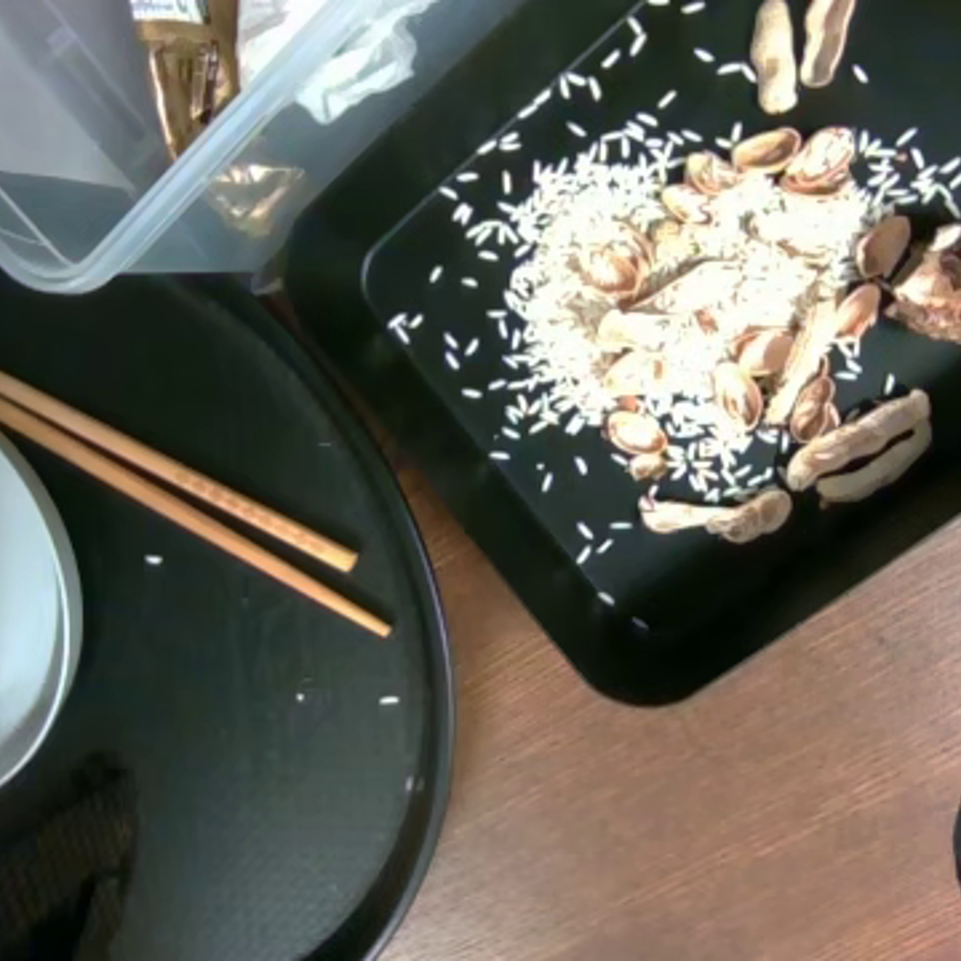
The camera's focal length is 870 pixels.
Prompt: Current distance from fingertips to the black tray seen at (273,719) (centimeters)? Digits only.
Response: 27

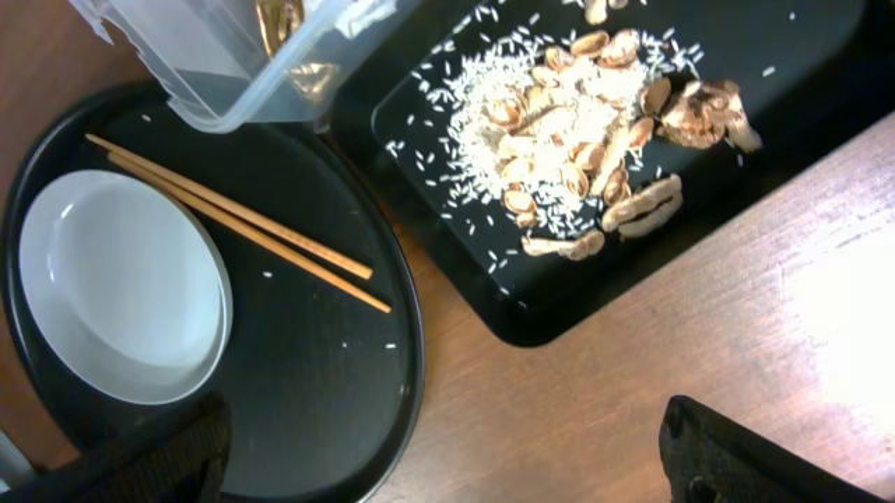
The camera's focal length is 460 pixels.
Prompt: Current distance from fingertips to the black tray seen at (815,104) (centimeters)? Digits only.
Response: 27

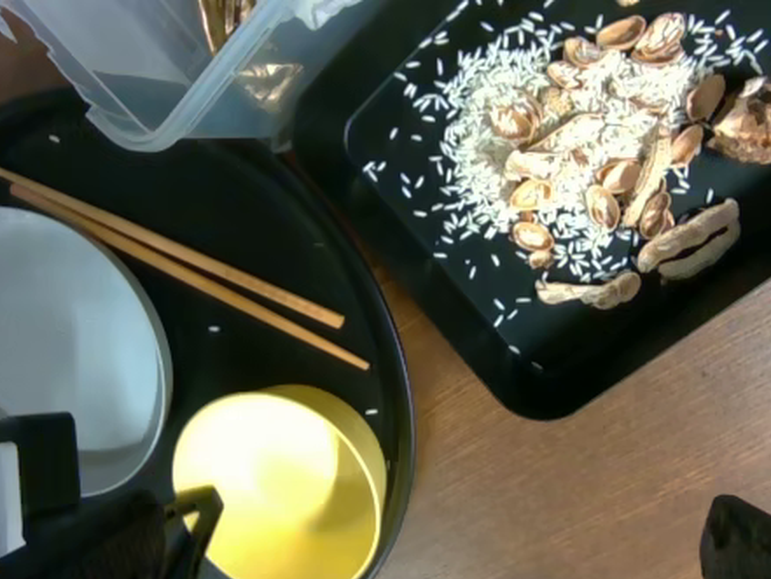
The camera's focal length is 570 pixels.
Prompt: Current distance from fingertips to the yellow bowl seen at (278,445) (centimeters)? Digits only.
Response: 26

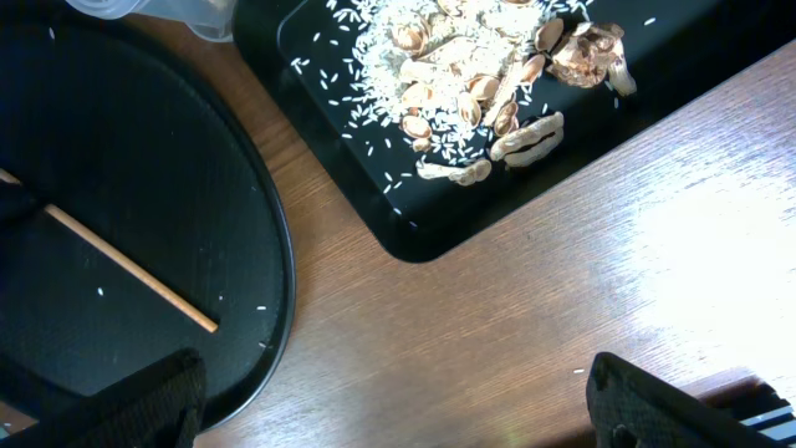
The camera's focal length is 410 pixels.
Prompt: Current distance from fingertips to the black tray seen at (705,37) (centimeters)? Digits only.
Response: 27

